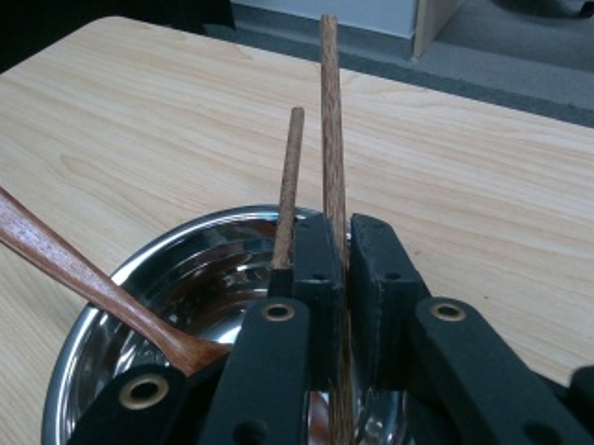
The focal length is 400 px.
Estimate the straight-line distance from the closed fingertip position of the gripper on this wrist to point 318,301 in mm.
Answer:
37

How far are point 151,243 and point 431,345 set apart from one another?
0.454 feet

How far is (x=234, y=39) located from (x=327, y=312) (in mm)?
1720

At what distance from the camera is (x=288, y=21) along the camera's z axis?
155.3cm

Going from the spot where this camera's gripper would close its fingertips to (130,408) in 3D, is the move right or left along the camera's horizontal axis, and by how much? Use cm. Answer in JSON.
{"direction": "left", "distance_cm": 3.3}

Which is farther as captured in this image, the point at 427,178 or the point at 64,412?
the point at 427,178

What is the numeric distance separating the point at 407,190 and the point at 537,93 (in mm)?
1229

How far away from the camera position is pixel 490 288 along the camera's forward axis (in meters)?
0.197

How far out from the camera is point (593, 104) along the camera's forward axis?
3.775ft

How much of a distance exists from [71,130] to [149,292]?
213 mm

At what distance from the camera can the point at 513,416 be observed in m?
0.048

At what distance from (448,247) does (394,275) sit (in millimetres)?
151

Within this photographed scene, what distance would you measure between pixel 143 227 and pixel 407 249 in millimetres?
156

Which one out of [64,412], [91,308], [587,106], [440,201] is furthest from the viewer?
[587,106]

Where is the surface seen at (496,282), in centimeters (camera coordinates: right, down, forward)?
(10.0, 3.0, 19.8)

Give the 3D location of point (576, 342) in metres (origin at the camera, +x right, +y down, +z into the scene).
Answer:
(0.125, 0.054, 0.177)

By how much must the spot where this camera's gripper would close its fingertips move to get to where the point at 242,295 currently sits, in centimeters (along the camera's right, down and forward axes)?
(-3.7, 2.8, 7.7)

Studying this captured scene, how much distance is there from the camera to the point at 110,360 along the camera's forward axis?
0.508 feet

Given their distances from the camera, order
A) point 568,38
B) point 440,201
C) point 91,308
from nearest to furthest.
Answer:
point 91,308 → point 440,201 → point 568,38

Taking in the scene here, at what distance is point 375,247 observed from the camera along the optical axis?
0.087 meters

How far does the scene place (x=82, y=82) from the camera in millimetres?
361

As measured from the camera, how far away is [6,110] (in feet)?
1.138

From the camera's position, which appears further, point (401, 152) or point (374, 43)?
point (374, 43)

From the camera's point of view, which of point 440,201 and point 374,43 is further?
point 374,43

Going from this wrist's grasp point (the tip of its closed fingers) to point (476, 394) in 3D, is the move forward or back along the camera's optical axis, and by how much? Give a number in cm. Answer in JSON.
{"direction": "back", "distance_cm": 6.1}

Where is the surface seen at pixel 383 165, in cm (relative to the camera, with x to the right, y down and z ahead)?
(5.5, -3.6, 25.7)

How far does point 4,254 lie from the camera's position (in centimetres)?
24.5
